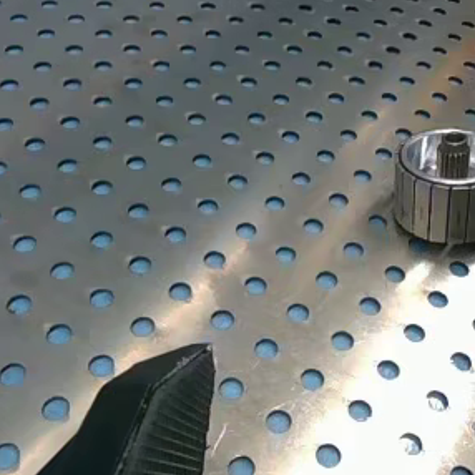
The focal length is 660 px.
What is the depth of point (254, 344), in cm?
21.6
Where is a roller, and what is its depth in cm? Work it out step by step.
Pixel: (452, 183)
Edges: (453, 130), (453, 244)
Size in pixels = 244 − 130 = 114 px
Actual size ≈ 4.5 cm
Depth = focal length × actual size ÷ size in pixels = 660 × 4.5 ÷ 114 = 26.1 cm
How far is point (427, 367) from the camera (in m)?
0.22
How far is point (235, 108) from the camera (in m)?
0.29
